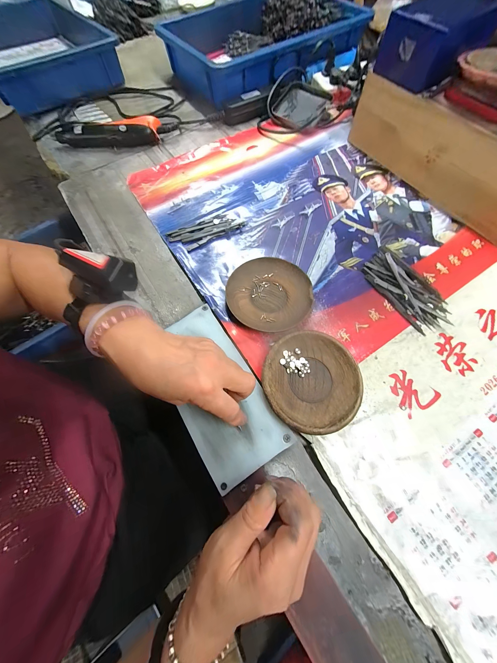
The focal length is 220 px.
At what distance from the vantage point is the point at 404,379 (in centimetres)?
27.1

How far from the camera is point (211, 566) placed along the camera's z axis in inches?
6.55

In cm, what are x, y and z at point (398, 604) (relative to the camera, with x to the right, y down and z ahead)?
(13.0, 23.7, 19.6)

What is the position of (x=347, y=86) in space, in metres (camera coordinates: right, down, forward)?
(0.209, -0.516, 0.473)

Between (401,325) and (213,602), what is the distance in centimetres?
33.4

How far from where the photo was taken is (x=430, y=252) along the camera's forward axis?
342 mm

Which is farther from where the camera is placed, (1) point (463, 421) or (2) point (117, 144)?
(2) point (117, 144)

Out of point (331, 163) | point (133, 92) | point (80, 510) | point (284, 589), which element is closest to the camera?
point (284, 589)

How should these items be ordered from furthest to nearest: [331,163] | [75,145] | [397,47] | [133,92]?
1. [133,92]
2. [75,145]
3. [331,163]
4. [397,47]

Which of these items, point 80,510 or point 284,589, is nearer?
point 284,589

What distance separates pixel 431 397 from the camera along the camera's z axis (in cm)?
26.1

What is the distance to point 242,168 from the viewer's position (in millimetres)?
433

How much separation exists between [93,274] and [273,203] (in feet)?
1.020

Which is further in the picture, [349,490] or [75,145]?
[75,145]

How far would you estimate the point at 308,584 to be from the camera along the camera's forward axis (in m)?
0.199

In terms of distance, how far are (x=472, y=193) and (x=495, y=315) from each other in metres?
0.180

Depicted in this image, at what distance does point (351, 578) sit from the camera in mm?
203

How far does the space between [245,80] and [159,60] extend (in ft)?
1.264

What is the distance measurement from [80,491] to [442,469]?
390mm

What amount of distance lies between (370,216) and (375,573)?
45.3 cm

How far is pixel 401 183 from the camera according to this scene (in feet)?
1.306

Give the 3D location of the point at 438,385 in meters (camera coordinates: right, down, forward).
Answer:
(0.225, 0.064, 0.266)

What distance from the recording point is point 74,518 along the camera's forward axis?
0.230 metres
